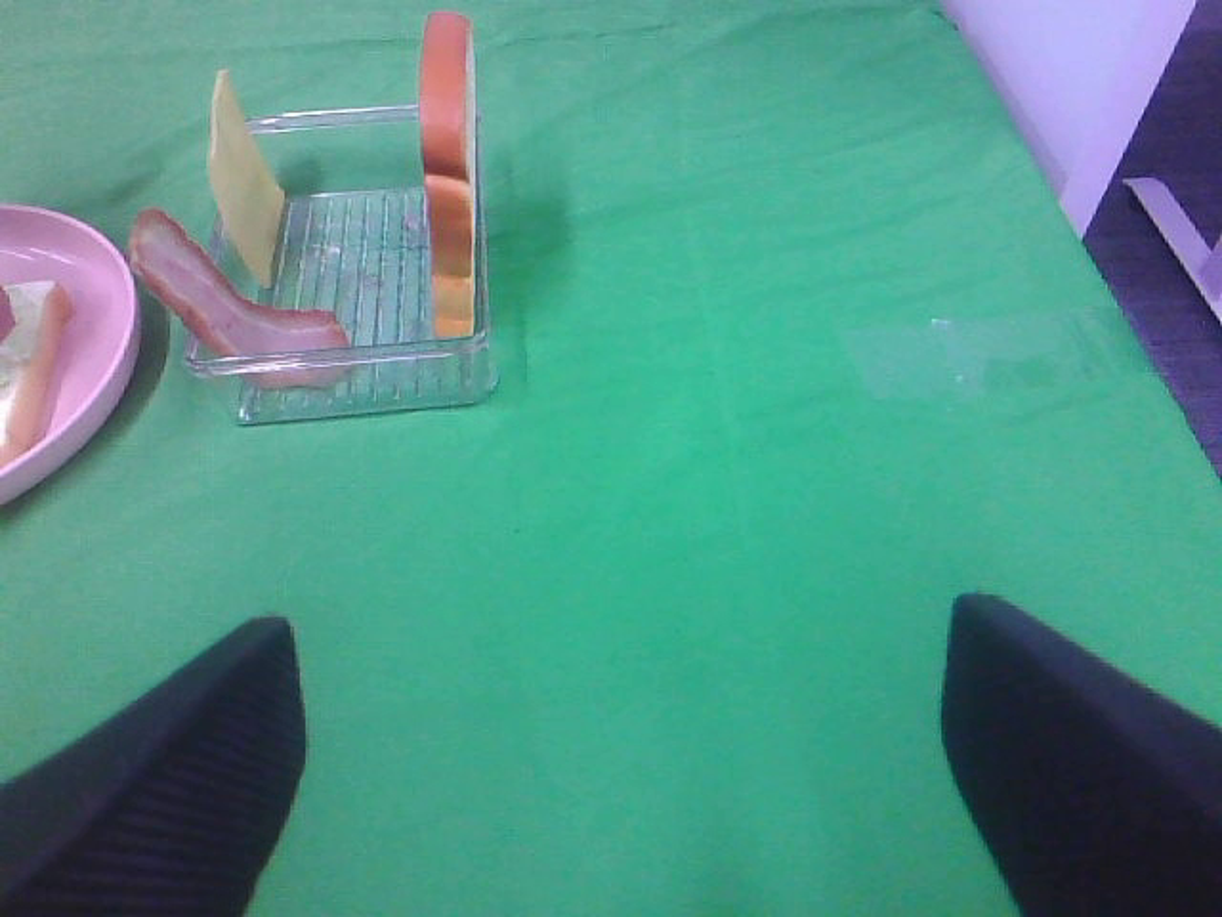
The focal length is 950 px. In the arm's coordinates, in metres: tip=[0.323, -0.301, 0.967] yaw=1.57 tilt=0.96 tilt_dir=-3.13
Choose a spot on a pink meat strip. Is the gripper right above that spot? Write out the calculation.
Pink meat strip: at (176, 268)
Going straight down, the gripper lands: below the image
Error right in the image ≈ -0.187 m
Error up in the image ≈ 0.250 m
Image right, in the arm's axes = (cos(yaw), sin(yaw)) = (cos(1.57), sin(1.57)) = (0.001, 1.000)
Image up, in the arm's axes = (-sin(yaw), cos(yaw)) = (-1.000, 0.001)
Move = error right · image right + error up · image up = -0.187 · (0.001, 1.000) + 0.250 · (-1.000, 0.001) = (-0.250, -0.187) m
Goal = tip + move = (0.323, -0.301) + (-0.250, -0.187) = (0.073, -0.488) m
Length of the move = √((-0.250)² + (-0.187)²) = 0.312 m
Lined up (within 0.02 m)? 0.312 ≥ 0.02, so no
